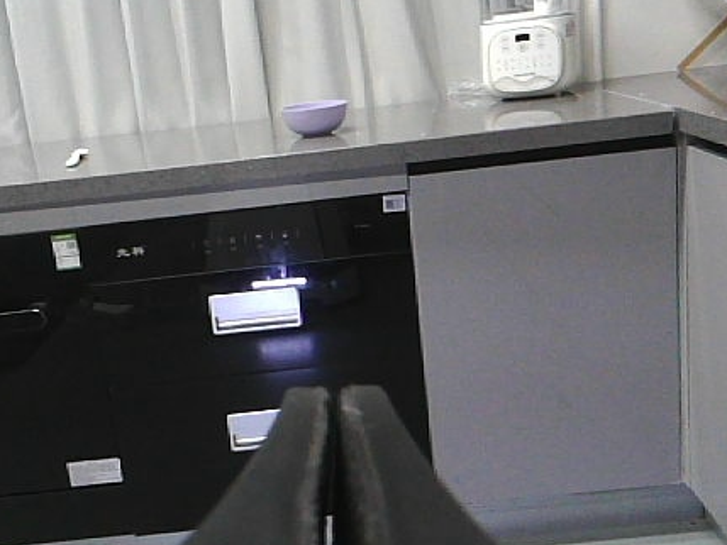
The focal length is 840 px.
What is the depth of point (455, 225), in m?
1.429
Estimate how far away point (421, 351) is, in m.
1.497
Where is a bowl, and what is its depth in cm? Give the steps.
Position in the image: (316, 117)
Edges: (285, 122), (344, 116)
Apparent size = √((344 − 285)² + (122 − 116)²) = 59 px
True size ≈ 11.3 cm
Depth = focal length × true size ÷ apparent size = 840 × 11.3 ÷ 59 = 160.9 cm
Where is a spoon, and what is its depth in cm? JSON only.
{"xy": [75, 159], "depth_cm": 165.1}
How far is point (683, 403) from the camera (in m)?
1.505
